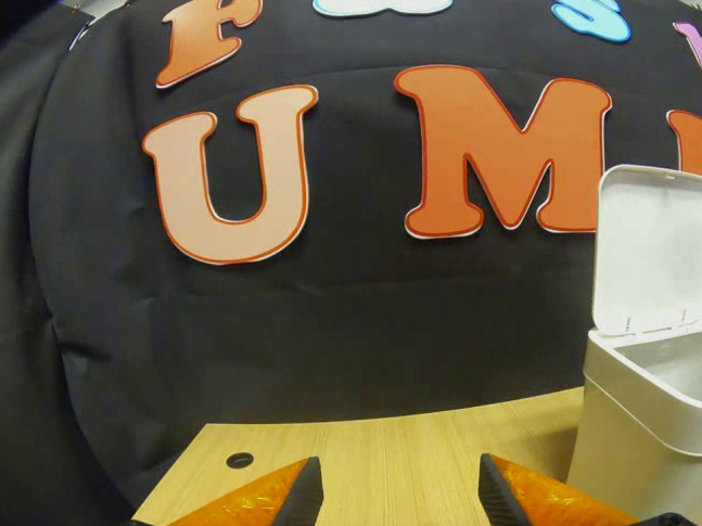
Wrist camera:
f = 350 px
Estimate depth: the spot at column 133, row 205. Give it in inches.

About 22.7 inches.

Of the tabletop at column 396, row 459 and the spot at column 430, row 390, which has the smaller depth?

The tabletop at column 396, row 459.

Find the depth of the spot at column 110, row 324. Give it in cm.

About 53.3 centimeters.

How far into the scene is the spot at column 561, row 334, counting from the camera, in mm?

About 563 millimeters.

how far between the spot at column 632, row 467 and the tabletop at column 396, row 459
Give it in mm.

About 419 millimeters.

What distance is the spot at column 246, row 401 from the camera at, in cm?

About 64.9 centimeters.

